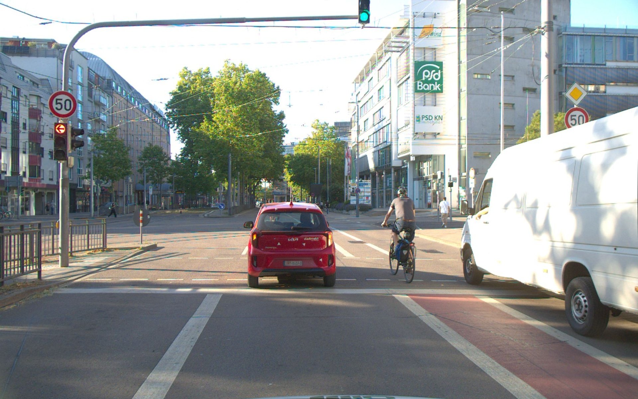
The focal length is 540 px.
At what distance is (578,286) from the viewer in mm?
6868

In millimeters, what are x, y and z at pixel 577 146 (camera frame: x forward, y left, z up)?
(6995, -3294, 622)

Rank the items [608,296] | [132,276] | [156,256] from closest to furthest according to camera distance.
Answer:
[608,296]
[132,276]
[156,256]

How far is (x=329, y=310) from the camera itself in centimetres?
767

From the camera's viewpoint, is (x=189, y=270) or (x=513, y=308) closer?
(x=513, y=308)

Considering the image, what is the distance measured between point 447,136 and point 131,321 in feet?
206

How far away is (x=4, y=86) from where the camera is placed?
5961cm

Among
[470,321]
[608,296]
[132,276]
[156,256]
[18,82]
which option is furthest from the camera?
[18,82]

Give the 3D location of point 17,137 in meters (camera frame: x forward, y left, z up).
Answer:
(63.72, 36.38, 6.64)

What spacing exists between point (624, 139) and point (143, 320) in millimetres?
6127

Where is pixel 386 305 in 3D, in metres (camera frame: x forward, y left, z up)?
(8.05, -0.93, -1.56)

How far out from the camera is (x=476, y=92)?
61648mm

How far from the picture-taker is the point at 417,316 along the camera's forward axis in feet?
23.9

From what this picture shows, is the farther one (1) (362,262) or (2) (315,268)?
(1) (362,262)

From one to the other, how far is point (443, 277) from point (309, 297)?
379 cm

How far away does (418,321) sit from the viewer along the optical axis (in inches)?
279

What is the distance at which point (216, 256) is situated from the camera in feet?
48.7

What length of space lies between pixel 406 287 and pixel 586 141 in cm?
424

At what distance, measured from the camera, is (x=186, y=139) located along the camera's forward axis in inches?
3107

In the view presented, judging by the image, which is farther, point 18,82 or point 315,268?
point 18,82

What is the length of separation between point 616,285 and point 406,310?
274 centimetres

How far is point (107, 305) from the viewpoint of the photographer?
7.90 metres

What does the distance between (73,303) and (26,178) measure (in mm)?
66305
